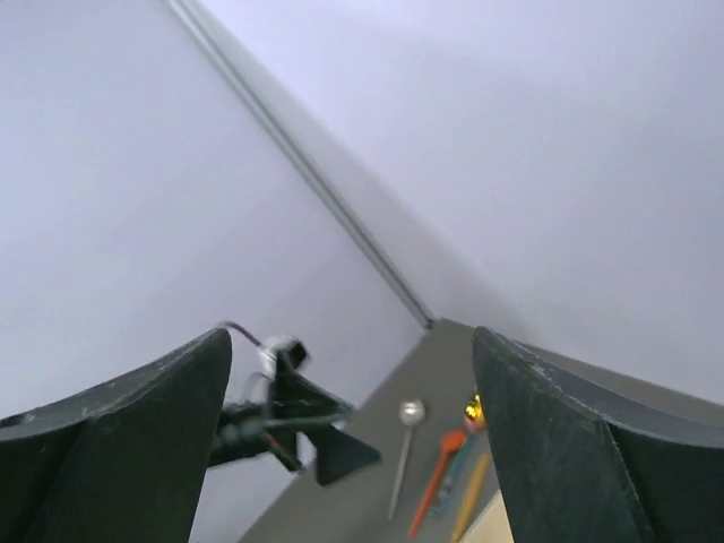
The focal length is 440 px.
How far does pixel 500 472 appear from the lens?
0.395ft

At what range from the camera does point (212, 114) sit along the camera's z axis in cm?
80.4

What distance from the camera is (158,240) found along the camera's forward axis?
79.3 cm

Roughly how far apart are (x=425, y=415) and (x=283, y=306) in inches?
13.88

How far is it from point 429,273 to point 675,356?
17.45 inches

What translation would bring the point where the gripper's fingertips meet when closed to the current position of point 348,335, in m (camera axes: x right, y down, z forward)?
(-0.025, 0.112, 0.826)

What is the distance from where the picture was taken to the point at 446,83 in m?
0.455

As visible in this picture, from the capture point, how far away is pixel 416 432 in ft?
2.504

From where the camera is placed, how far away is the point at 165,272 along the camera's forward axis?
0.805 m

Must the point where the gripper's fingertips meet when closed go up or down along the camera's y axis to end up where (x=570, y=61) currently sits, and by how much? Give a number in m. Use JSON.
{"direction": "up", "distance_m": 0.185}

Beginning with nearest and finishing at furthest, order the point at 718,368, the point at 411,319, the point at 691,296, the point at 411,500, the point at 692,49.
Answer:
1. the point at 692,49
2. the point at 691,296
3. the point at 718,368
4. the point at 411,500
5. the point at 411,319

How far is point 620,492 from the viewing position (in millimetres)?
65

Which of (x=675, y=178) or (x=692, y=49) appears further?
(x=675, y=178)

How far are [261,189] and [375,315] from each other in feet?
1.202

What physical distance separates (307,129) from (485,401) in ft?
2.395

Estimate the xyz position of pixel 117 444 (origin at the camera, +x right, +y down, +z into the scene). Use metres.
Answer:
(-0.043, 0.030, 0.078)

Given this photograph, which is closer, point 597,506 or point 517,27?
point 597,506

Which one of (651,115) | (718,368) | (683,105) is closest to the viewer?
(683,105)

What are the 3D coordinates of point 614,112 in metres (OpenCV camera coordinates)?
(0.196, -0.126, 0.340)

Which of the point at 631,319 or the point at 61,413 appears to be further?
the point at 631,319

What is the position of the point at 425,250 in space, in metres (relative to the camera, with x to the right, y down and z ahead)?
(0.116, -0.045, 0.803)

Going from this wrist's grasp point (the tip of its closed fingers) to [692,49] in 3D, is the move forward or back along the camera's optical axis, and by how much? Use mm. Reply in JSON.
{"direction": "forward", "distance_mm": 124}

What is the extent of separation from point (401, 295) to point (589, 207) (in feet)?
1.972

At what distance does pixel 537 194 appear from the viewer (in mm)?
472

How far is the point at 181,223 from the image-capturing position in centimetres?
80.5

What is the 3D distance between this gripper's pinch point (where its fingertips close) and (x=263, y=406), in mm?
308

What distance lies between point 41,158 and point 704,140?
2.825ft
